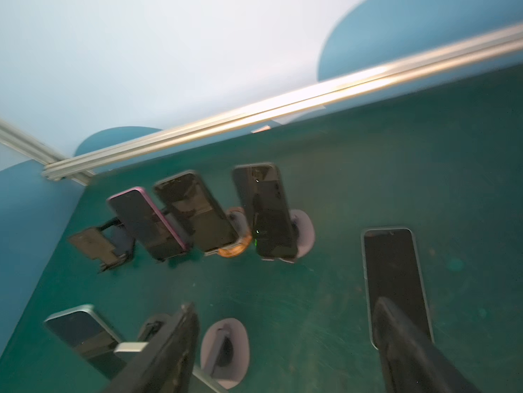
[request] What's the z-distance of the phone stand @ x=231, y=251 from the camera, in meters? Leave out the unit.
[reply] 0.436
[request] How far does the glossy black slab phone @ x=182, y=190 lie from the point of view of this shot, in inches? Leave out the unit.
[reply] 13.7
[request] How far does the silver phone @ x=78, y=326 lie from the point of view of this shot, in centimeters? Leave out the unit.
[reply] 30.0
